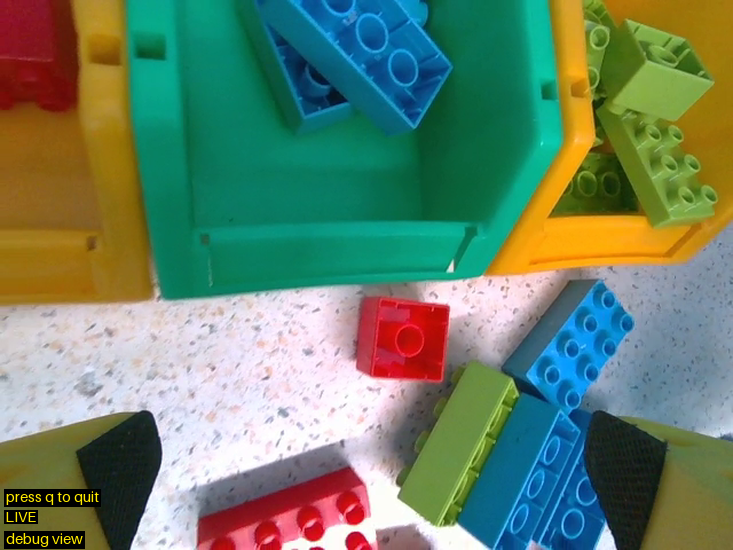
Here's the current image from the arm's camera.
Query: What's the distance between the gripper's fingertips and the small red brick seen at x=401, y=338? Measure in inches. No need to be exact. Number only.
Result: 4
